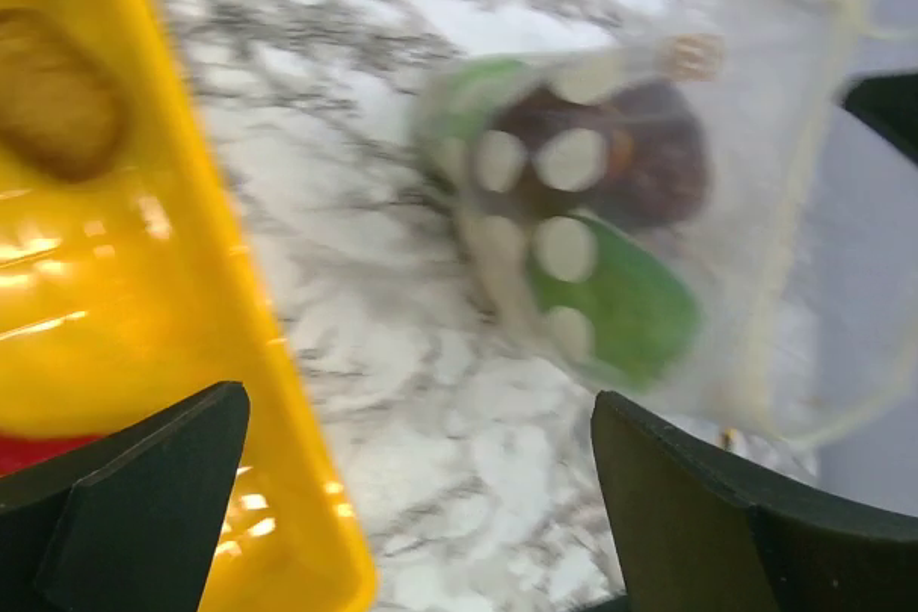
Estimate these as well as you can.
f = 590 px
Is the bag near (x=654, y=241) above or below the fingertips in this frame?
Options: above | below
above
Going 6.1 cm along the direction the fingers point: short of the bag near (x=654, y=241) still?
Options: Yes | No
Yes
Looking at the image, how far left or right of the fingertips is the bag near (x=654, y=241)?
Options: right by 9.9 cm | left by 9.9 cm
right by 9.9 cm
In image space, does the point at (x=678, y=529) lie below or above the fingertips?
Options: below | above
below
